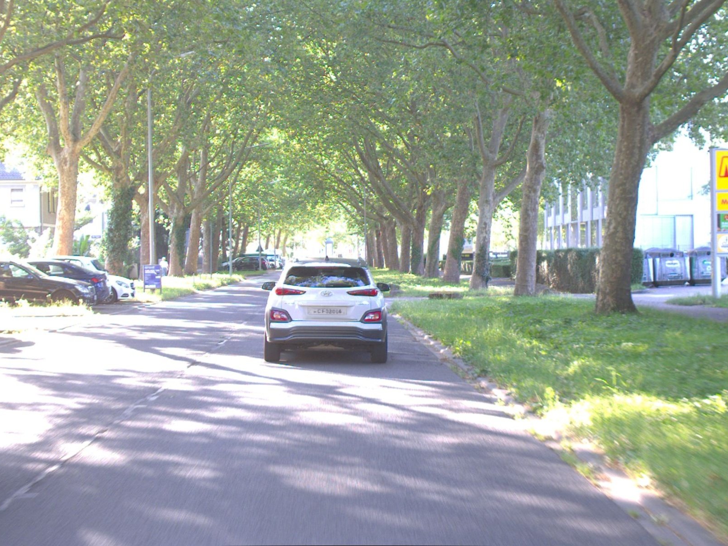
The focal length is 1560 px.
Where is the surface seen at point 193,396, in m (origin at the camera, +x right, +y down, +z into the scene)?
(-1.88, 1.36, 17.16)

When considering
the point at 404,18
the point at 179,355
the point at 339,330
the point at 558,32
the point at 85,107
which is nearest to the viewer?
the point at 339,330

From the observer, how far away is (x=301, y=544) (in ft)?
27.4

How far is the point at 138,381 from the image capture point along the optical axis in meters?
19.4

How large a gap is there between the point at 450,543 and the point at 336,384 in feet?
35.0

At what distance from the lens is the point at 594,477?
36.0ft

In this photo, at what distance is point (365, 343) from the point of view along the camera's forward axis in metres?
21.9

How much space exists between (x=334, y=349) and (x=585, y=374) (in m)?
4.87

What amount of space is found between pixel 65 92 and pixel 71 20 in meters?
9.04

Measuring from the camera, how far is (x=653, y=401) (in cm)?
1493

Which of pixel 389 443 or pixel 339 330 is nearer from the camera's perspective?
pixel 389 443

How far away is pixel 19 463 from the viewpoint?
457 inches

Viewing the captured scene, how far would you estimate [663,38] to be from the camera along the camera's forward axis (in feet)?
111

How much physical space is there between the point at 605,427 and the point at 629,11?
27230 millimetres

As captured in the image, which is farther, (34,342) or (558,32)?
(558,32)

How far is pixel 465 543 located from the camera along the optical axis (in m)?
8.49

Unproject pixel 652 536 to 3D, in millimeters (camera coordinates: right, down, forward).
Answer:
(1639, 1483, 8872)

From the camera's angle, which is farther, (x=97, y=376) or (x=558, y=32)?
(x=558, y=32)

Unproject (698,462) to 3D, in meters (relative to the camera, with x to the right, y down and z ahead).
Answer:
(2.26, 1.28, 10.57)

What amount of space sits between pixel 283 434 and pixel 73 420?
2.45 meters

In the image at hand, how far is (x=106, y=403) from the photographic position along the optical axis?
650 inches

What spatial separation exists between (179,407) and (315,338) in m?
6.02

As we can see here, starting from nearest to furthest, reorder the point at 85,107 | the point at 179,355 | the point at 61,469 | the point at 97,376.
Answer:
the point at 61,469 → the point at 97,376 → the point at 179,355 → the point at 85,107
